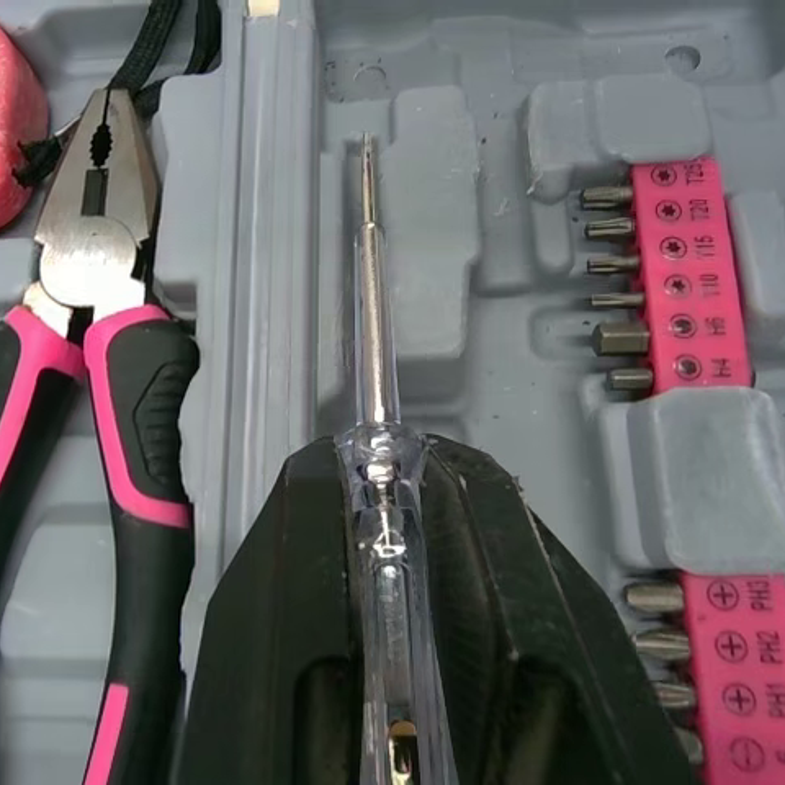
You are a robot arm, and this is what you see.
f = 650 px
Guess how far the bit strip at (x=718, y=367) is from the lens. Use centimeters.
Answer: ~11.3 centimeters
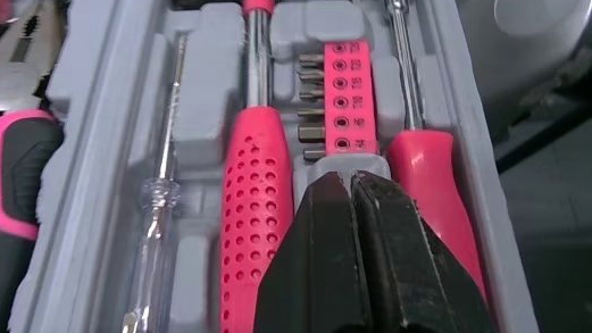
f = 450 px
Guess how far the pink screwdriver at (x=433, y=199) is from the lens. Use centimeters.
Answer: ~12.9 centimeters
